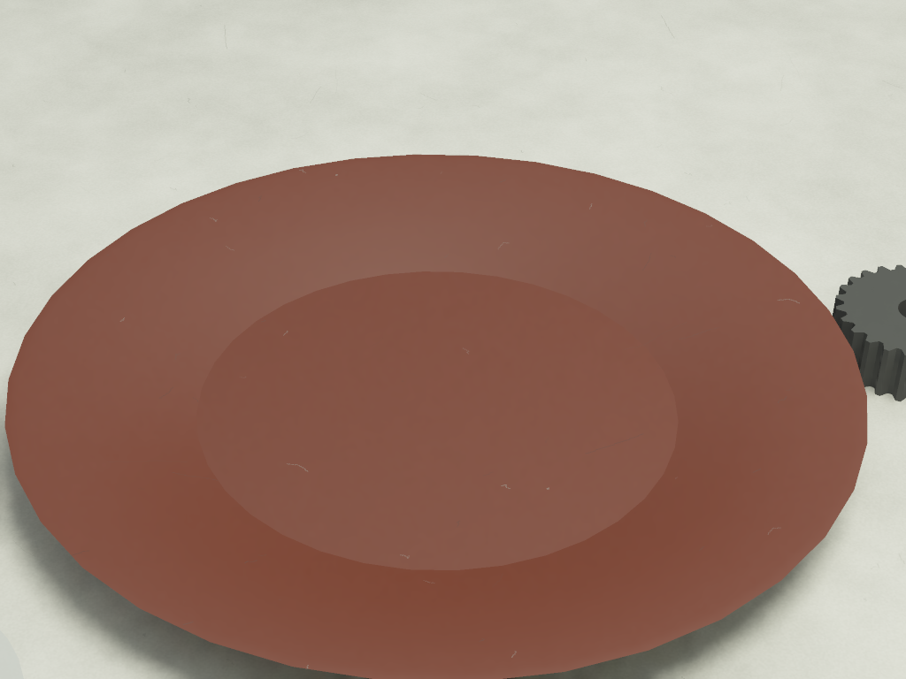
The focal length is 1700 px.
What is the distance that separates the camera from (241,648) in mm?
391

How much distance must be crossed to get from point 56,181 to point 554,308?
0.188 meters

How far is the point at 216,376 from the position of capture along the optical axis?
49.8 centimetres

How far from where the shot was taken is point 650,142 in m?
0.623

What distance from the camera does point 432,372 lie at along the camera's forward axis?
501 mm

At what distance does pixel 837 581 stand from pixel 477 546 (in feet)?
0.306

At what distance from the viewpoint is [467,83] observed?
2.162ft

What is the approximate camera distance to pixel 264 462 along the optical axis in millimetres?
467

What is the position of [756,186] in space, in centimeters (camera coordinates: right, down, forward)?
(10.7, -5.4, 59.9)

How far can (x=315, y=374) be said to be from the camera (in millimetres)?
500

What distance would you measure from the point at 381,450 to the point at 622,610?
0.094 meters

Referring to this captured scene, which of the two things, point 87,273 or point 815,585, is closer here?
point 815,585

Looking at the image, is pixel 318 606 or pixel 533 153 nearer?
pixel 318 606

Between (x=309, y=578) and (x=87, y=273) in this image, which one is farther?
(x=87, y=273)

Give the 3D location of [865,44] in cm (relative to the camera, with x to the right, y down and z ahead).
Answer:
(16.8, -12.0, 69.2)

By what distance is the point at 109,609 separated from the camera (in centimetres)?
42.6
